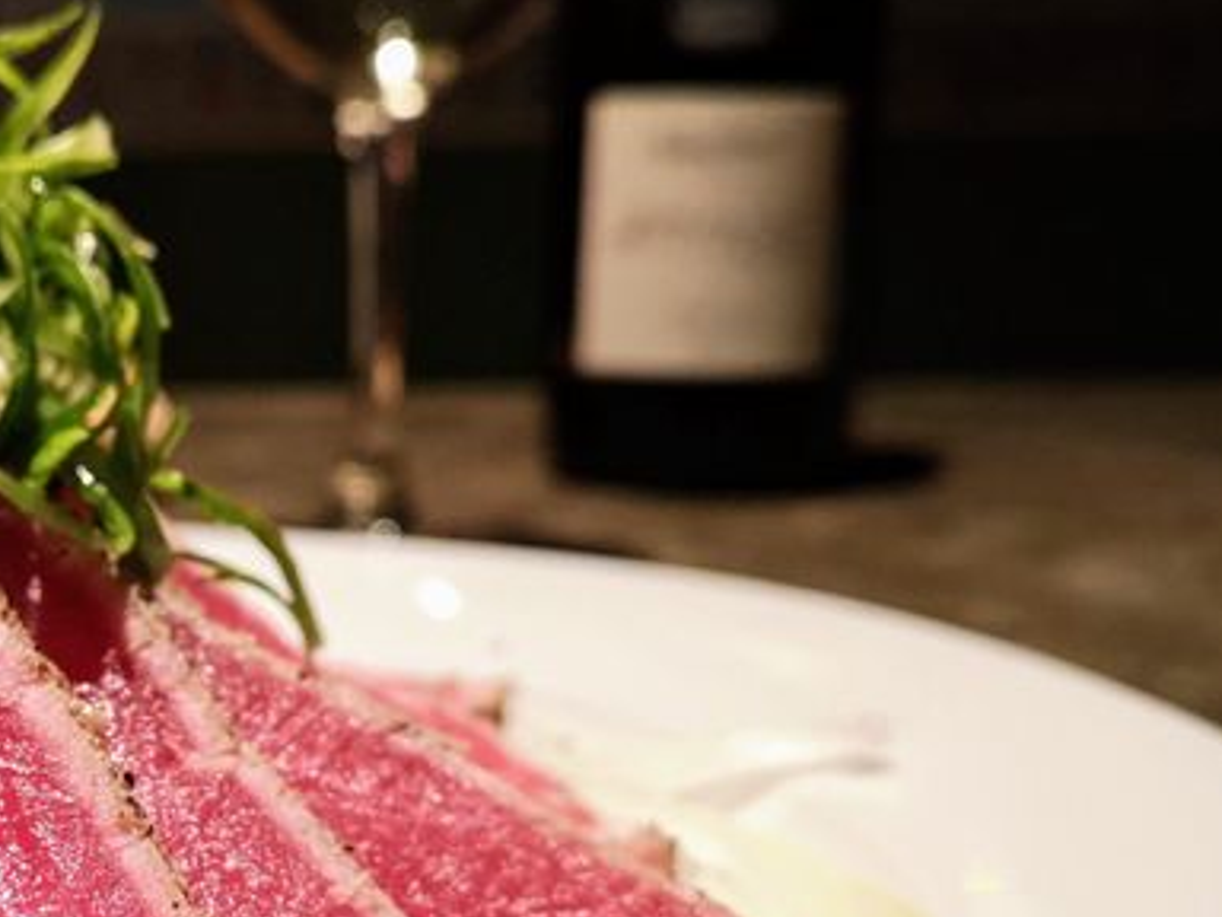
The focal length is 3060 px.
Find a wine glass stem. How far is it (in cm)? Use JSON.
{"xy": [377, 313], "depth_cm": 60.5}
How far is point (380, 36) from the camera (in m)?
0.56
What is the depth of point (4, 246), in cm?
33.9
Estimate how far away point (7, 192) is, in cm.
34.4
